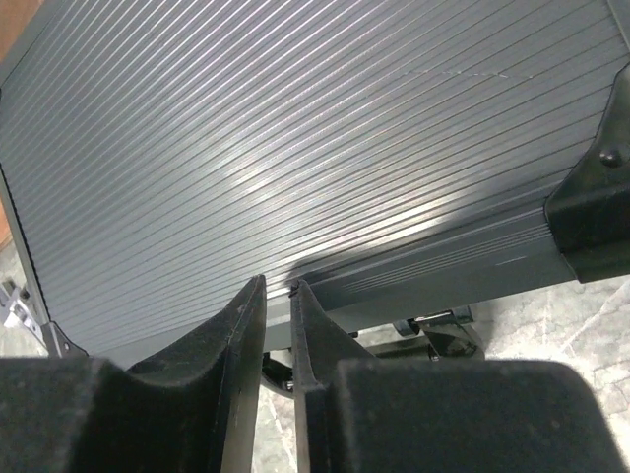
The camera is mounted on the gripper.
The camera sees pixel <309, 24> at a depth of 14.2 centimetres.
Along the camera's viewing axis, pixel <619, 419> is 19.9 centimetres out.
Comparing pixel <300, 254> and pixel <1, 225>, the smaller distance from the camera belongs to pixel <300, 254>.
Pixel <537, 224> and pixel <309, 24> are 9.5 centimetres apart.
